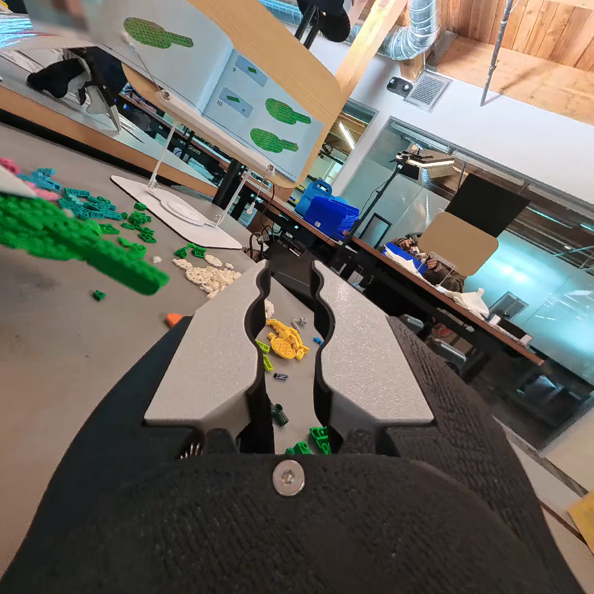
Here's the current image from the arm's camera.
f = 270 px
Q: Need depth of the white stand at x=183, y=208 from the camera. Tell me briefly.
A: Close to 53.2cm.
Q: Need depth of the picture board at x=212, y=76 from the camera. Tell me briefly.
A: Close to 42.5cm.
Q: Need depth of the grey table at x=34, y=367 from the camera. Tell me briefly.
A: Close to 14.8cm.
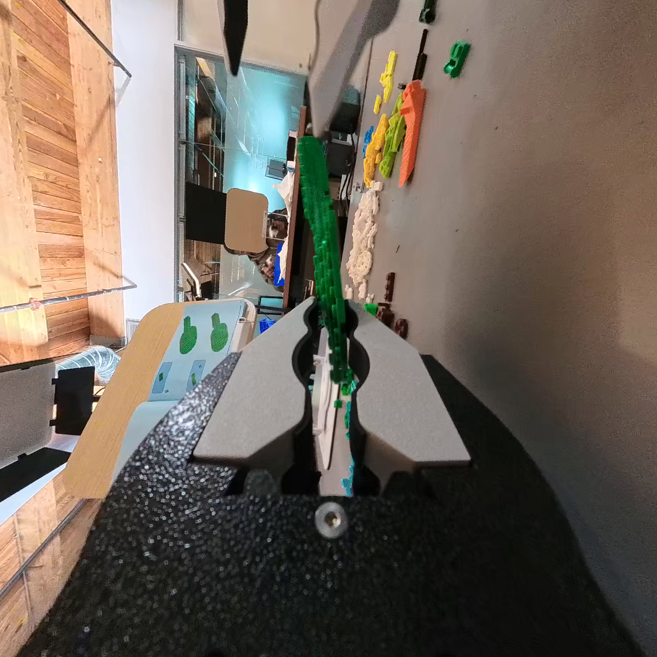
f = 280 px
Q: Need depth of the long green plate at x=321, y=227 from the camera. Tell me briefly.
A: Close to 13.5cm.
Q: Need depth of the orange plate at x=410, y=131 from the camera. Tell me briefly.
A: Close to 21.0cm.
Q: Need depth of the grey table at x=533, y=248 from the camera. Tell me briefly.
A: Close to 9.5cm.
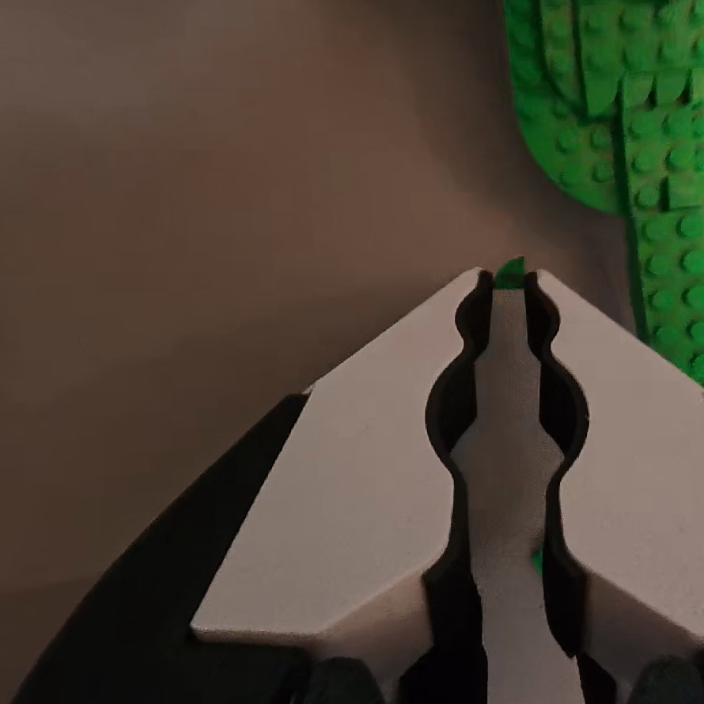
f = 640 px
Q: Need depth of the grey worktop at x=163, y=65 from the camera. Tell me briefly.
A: Close to 19.5cm.
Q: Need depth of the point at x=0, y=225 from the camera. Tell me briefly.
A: Close to 19.9cm.
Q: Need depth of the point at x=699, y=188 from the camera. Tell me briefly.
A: Close to 13.9cm.
